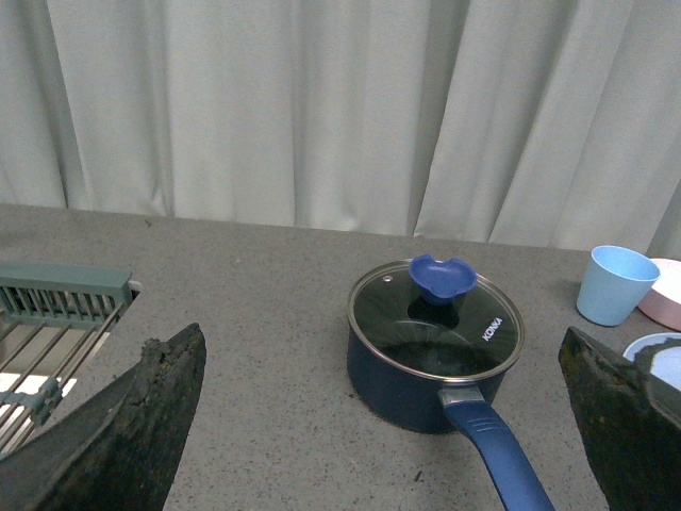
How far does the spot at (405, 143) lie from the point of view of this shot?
Approx. 61.5 centimeters

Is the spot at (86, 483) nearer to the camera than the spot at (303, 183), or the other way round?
The spot at (86, 483)

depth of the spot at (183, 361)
Approx. 8.5 centimeters

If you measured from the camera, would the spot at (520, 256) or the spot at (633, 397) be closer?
The spot at (633, 397)

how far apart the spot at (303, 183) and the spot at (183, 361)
Approx. 62.1 centimeters

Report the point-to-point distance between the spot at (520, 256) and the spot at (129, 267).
Approx. 59.9 centimeters

